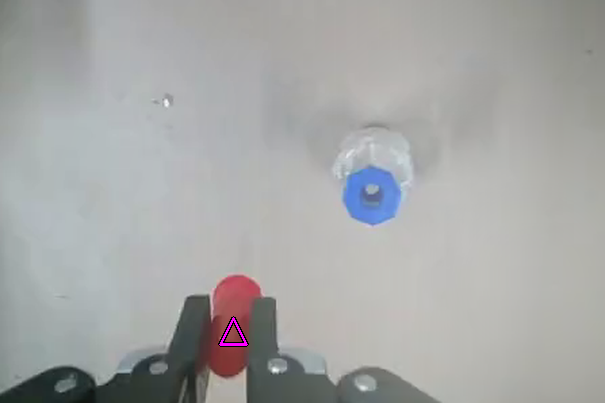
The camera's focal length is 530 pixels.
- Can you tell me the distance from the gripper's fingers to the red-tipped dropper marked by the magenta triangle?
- 1.5 cm.
